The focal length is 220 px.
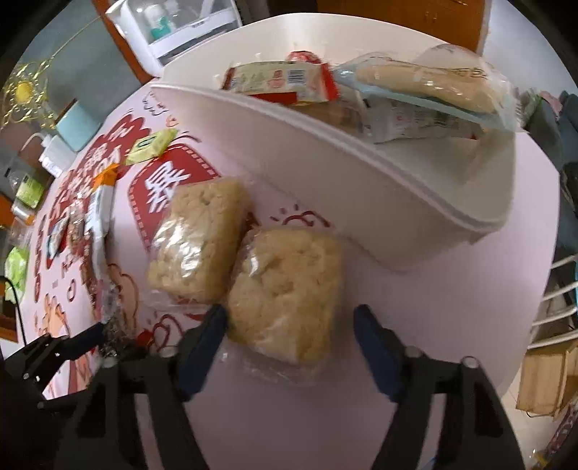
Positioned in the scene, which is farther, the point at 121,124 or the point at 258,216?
the point at 121,124

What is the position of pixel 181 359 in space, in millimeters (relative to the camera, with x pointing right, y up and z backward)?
(-41, -42, -69)

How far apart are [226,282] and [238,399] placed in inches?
3.08

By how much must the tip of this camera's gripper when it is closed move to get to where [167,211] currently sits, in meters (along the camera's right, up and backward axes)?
(-0.090, 0.064, -0.013)

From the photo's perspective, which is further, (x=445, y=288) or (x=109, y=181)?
(x=109, y=181)

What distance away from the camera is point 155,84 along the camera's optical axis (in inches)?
5.25

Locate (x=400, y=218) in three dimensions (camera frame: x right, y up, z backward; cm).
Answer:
(4.1, 1.1, -7.4)

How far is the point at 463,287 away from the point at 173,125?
1.187 ft

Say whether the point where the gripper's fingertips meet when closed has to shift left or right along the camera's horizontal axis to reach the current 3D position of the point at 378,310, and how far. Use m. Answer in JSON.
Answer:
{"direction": "right", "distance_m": 0.053}

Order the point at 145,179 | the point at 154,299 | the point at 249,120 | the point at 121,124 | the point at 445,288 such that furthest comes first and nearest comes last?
the point at 121,124 > the point at 145,179 > the point at 154,299 > the point at 445,288 > the point at 249,120

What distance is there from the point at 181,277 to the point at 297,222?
0.278 ft

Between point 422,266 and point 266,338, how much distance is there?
0.355 feet

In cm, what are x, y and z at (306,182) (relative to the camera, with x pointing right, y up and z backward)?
(0.9, 3.6, -11.6)

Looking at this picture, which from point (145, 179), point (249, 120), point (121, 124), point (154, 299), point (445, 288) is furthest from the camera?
point (121, 124)

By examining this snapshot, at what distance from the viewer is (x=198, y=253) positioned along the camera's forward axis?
0.122 metres

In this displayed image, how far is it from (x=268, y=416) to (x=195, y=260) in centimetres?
10.8

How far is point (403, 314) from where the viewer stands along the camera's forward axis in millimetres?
120

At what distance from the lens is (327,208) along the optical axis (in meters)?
0.127

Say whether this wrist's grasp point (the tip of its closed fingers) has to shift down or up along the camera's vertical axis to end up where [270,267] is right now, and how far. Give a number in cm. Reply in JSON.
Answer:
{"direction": "up", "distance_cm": 2.7}

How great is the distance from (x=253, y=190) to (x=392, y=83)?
0.440 feet

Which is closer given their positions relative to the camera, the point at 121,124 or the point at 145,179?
the point at 145,179

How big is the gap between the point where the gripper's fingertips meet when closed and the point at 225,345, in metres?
0.051

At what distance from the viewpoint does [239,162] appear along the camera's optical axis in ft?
0.594

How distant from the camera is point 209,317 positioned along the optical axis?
0.099m

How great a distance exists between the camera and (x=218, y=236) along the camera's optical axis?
0.125 metres

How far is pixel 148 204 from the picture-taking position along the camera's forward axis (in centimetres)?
18.8

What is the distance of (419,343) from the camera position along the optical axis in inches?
4.40
